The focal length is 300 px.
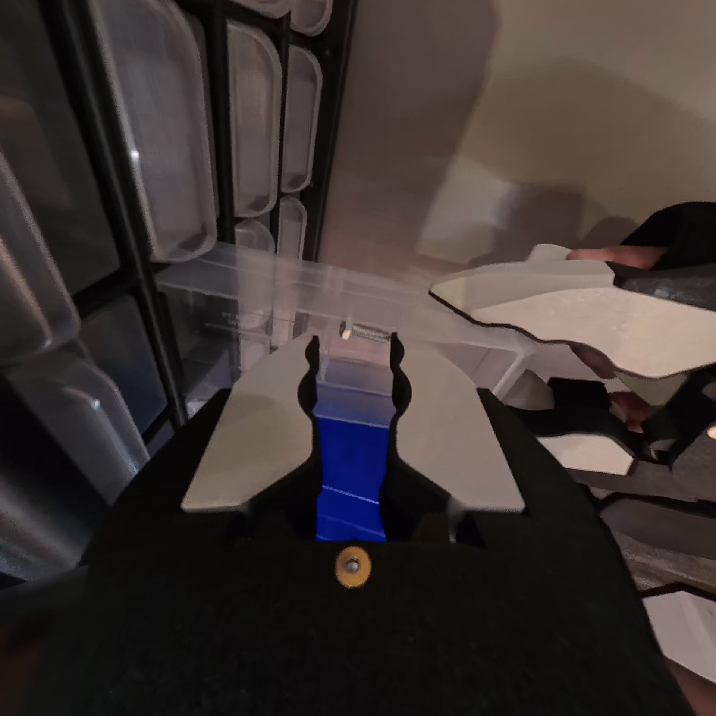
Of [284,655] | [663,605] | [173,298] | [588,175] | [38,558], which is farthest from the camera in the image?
[663,605]

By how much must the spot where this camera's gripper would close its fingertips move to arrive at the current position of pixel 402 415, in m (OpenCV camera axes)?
(0.014, 0.026, -0.060)

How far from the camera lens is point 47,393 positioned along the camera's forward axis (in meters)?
0.06

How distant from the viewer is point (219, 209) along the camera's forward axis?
11.4 cm

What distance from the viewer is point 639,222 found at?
0.18m

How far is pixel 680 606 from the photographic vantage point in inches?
72.13

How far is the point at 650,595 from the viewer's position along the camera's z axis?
1990 mm

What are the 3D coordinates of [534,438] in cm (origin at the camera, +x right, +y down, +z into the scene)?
(4.5, 2.0, 7.7)

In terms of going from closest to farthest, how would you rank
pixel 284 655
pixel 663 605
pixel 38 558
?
pixel 284 655 < pixel 38 558 < pixel 663 605

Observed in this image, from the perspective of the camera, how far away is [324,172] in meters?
0.18

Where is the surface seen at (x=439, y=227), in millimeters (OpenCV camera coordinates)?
(57, -90, 208)

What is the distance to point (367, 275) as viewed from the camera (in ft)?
0.41

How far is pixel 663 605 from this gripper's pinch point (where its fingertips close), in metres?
3.05

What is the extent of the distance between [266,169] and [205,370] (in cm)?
8.6

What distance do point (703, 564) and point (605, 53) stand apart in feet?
9.09

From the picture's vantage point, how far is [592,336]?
10.1cm

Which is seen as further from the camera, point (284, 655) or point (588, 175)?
point (588, 175)

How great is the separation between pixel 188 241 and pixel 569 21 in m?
0.20

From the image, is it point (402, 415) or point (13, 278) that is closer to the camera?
point (13, 278)

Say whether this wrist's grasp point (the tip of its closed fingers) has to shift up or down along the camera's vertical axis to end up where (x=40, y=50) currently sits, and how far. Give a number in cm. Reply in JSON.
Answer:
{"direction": "up", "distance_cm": 4.2}

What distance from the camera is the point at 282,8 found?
0.09m

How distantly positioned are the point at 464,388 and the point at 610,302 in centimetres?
5.2

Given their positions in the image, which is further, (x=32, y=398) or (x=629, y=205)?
(x=629, y=205)

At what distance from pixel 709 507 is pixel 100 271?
541 mm

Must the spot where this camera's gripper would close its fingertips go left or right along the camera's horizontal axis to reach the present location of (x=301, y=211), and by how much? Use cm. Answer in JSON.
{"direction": "left", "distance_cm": 3.1}

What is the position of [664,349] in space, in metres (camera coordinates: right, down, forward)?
(0.098, -0.003, 0.096)

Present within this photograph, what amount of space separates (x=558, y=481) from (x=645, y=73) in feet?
0.67
